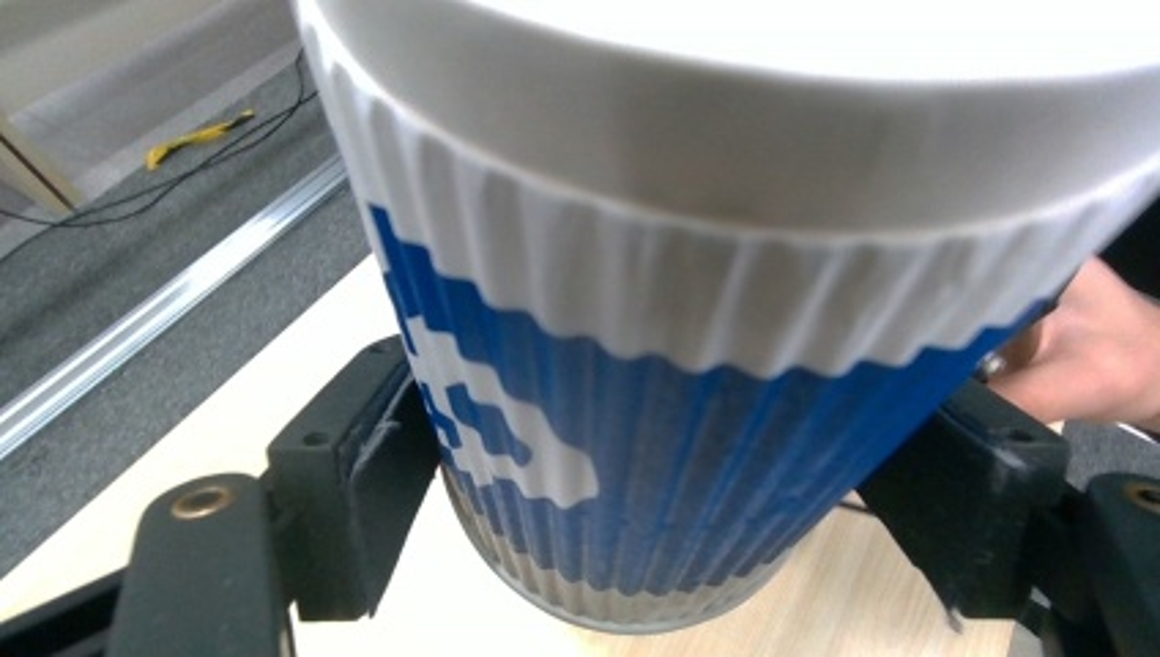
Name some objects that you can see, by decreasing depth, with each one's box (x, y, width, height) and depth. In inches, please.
- black cable: [0, 52, 317, 175]; 59.9 in
- yellow strap: [145, 110, 109, 60]; 58.4 in
- silver metal rail: [0, 156, 345, 304]; 43.7 in

